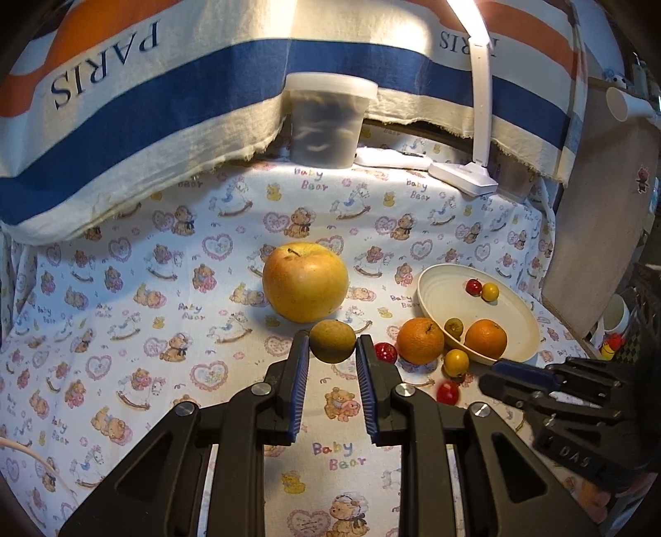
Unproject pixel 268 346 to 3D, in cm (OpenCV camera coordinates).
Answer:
(-5.9, 6.9, 23.7)

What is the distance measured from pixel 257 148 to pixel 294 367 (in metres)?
0.206

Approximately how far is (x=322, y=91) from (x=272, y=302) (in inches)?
8.60

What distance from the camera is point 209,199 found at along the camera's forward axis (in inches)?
9.24

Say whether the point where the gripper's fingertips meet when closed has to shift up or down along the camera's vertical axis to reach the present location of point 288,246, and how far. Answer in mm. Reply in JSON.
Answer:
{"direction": "up", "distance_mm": 65}

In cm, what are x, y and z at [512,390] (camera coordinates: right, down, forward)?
(11.7, 7.3, 11.8)

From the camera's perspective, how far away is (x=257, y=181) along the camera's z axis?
24.0 centimetres

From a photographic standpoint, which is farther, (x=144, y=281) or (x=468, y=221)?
(x=468, y=221)

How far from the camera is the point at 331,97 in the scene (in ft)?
0.687

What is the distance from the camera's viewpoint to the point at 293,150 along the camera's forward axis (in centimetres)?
26.3

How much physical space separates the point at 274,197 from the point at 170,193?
4.54 inches

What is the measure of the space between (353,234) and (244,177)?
5.66 inches

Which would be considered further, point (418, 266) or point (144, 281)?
point (418, 266)

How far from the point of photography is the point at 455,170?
30.0 centimetres

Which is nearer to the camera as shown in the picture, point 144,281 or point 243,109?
point 243,109

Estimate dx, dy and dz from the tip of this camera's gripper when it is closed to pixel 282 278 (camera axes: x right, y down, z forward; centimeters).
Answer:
(-4.2, -3.2, 9.6)

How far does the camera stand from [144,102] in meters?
0.135

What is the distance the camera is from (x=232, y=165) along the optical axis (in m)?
0.231

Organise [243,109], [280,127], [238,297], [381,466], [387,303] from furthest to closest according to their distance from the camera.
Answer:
[387,303]
[238,297]
[280,127]
[243,109]
[381,466]

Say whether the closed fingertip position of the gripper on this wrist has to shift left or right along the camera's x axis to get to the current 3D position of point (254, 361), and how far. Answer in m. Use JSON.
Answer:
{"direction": "left", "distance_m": 0.069}

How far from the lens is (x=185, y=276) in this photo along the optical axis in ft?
0.887

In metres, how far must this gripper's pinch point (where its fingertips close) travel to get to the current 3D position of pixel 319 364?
0.109

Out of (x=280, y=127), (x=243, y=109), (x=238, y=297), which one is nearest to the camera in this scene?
(x=243, y=109)

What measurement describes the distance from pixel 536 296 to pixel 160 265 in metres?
0.658

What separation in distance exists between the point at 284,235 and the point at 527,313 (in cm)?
36.1

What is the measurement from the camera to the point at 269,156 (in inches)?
10.98

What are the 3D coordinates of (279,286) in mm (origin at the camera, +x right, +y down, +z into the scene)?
(-45, 10, 228)
